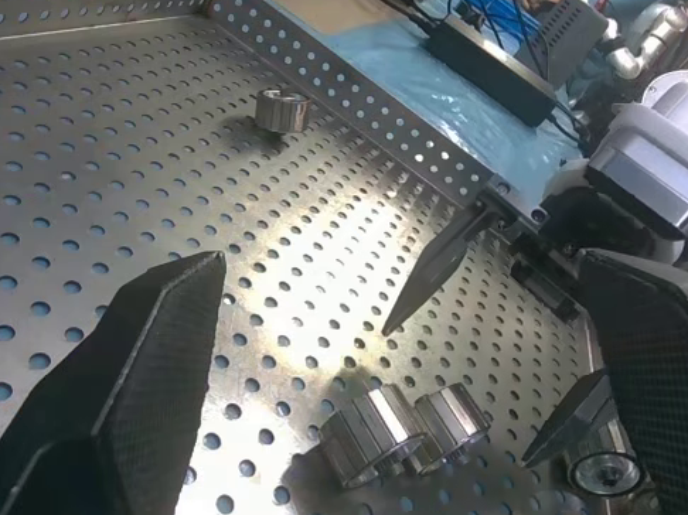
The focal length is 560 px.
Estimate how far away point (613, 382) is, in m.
0.088
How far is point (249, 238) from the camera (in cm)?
27.2
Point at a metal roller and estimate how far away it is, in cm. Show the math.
Position in the image: (373, 435)
Edge pixels: (330, 462), (415, 414)
Apparent size = sqrt((415 - 330)^2 + (462 - 414)^2) = 98 px
Real size ≈ 3.5 cm
Depth = focal length * real size / apparent size = 560 * 3.5 / 98 = 20.0 cm
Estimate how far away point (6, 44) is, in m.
0.277
